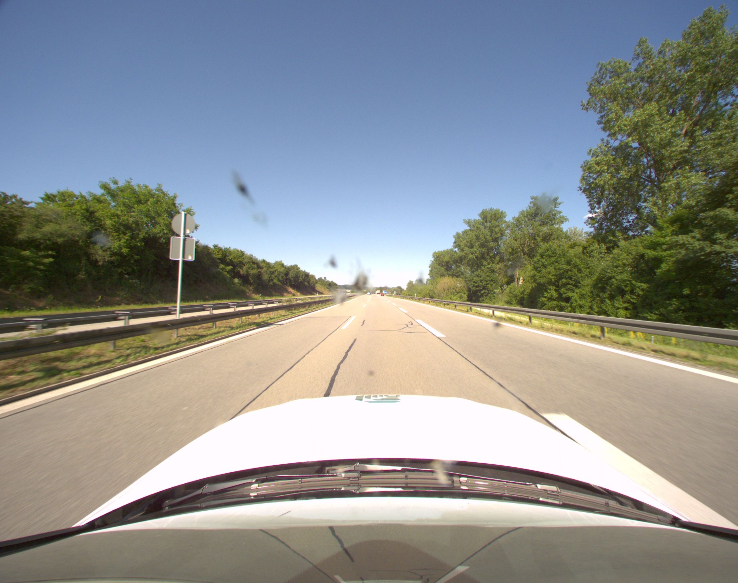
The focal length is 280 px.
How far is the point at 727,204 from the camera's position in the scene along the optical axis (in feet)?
56.3

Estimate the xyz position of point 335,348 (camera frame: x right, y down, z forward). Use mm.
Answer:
(-1053, 1592, 7556)

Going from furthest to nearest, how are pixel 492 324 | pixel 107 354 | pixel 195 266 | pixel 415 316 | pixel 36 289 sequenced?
pixel 195 266 → pixel 36 289 → pixel 415 316 → pixel 492 324 → pixel 107 354

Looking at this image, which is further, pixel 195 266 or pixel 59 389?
pixel 195 266

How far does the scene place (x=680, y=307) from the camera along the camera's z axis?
19.9 meters

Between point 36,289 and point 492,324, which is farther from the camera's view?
point 36,289

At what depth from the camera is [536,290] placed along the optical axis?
4660 cm

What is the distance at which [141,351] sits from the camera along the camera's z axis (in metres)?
6.67

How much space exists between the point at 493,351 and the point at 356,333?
500 centimetres

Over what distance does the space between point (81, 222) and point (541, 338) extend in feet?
123

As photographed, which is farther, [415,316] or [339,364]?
[415,316]

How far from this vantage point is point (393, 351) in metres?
7.15

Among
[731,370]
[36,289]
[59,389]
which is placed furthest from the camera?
[36,289]

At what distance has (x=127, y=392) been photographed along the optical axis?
14.4 feet

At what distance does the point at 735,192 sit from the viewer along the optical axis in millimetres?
15814

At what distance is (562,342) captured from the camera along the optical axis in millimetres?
8068

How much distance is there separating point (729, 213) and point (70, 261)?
5134 cm

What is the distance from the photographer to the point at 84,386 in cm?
476

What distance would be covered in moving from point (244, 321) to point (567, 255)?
42315 mm

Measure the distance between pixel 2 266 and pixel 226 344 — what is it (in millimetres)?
26331

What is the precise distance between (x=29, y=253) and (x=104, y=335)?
90.0ft

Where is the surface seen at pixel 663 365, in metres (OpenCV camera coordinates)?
(5.80, 1.50, 5.53)

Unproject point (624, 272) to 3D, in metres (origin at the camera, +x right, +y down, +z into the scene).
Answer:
(23.81, -1.66, 26.25)
